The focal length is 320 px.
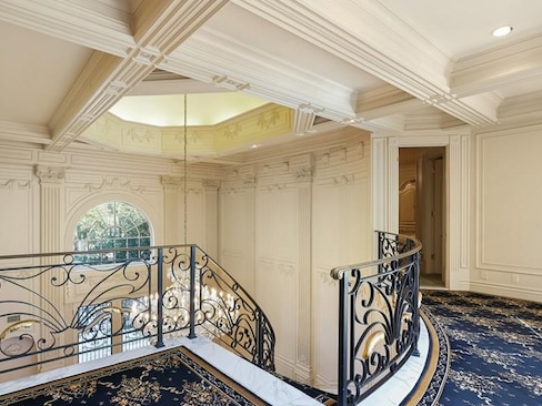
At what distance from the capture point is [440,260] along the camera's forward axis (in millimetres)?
7099

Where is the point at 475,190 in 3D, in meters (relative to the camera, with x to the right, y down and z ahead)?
(3.15, -0.19, 5.12)

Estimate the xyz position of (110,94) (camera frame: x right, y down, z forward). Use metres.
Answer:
(-1.76, -1.18, 3.37)

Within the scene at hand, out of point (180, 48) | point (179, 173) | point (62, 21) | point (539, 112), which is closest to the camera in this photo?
point (62, 21)

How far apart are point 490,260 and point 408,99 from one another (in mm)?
2959

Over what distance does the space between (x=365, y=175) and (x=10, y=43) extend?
4.89m

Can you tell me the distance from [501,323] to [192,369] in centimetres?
344

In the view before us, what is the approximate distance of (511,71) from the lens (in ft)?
10.1

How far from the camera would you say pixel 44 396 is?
2.06 metres

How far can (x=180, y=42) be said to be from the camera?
7.75 ft

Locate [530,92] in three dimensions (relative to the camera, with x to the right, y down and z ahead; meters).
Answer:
(3.41, -1.46, 4.45)

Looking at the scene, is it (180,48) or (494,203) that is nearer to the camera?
(180,48)

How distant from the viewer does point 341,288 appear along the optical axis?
6.03ft

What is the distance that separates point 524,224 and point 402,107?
262 cm

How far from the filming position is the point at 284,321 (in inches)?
283

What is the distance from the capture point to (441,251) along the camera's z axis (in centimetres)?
709

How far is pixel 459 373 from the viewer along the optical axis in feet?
8.33

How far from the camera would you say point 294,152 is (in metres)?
7.02

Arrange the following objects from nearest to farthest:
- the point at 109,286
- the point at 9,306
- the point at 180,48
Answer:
the point at 180,48 < the point at 9,306 < the point at 109,286

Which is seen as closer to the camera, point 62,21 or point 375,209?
point 62,21

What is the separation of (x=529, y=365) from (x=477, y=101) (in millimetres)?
3076

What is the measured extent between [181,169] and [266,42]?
5.87m
